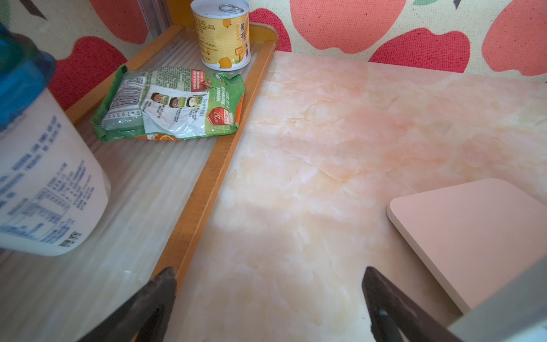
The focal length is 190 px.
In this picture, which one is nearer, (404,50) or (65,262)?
(65,262)

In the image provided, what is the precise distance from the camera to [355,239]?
0.166 m

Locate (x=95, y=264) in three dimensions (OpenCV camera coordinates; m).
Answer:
(-0.128, 0.067, 0.141)

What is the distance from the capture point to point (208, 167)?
0.184 metres

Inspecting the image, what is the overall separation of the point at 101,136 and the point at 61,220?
0.296ft

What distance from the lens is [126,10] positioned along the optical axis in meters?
0.297

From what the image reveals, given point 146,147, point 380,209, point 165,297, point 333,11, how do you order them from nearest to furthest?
point 165,297 < point 380,209 < point 146,147 < point 333,11

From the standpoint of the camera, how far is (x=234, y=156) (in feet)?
0.681

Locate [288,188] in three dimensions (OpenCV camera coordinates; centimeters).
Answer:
(1.8, 1.9, 19.1)

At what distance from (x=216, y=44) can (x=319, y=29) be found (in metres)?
0.201

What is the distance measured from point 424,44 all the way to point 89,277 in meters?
0.533

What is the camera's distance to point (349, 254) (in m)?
0.159

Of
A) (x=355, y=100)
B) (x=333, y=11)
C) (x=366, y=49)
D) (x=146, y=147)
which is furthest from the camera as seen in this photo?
(x=366, y=49)

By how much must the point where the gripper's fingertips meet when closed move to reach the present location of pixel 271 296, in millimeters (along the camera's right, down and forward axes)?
(1, 38, 44)

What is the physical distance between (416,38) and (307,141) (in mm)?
302

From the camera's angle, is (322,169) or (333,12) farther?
(333,12)

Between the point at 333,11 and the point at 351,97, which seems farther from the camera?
the point at 333,11

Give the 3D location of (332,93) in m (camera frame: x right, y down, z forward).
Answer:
(0.093, -0.103, 0.283)

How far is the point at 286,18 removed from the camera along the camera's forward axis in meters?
0.339

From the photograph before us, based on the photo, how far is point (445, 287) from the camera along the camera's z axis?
0.463 ft

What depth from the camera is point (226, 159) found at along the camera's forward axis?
0.189 metres

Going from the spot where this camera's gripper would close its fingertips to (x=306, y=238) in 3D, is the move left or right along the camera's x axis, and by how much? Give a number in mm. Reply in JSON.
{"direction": "right", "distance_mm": 31}

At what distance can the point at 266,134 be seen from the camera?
22.9 centimetres

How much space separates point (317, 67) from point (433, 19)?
0.202m

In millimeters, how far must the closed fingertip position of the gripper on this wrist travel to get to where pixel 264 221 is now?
76

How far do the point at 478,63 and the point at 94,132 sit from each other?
1.975 feet

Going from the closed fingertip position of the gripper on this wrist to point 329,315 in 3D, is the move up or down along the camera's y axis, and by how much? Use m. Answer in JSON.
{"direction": "down", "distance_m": 0.047}
